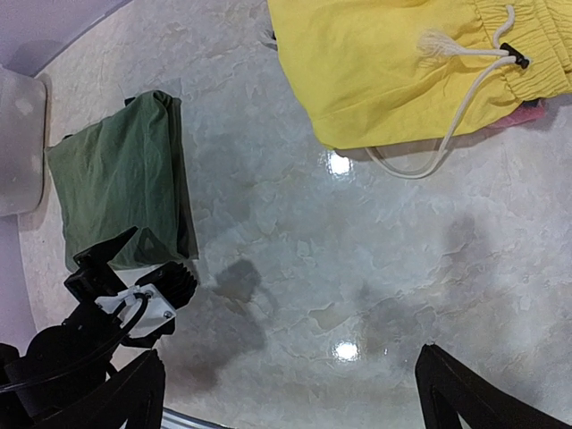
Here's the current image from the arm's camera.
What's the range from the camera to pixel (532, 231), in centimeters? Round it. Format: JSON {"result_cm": 23}
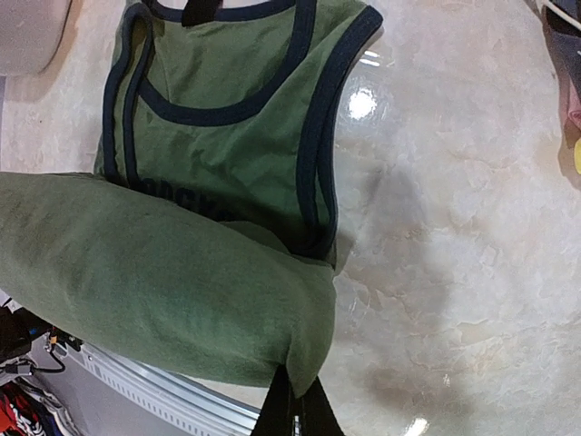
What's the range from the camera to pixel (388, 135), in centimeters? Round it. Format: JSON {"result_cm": 23}
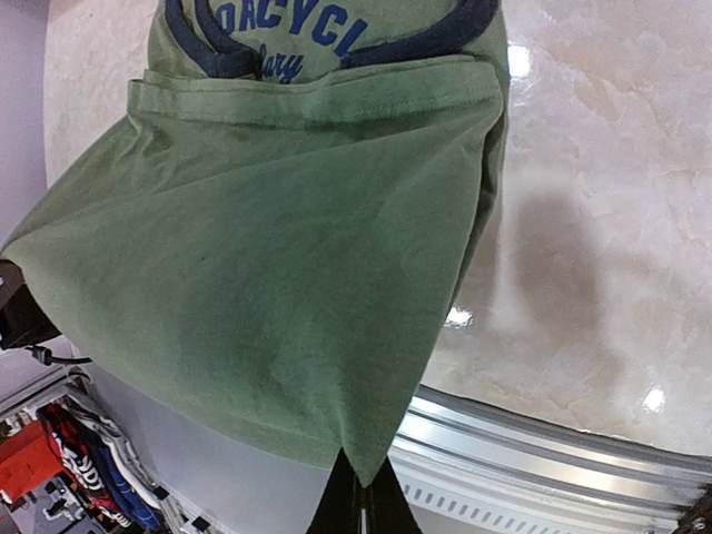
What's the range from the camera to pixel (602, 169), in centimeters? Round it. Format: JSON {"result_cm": 16}
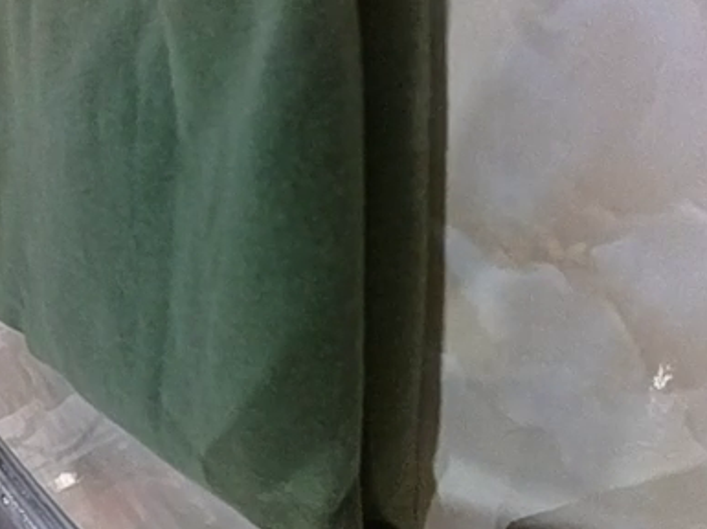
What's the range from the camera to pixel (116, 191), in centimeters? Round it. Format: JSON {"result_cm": 11}
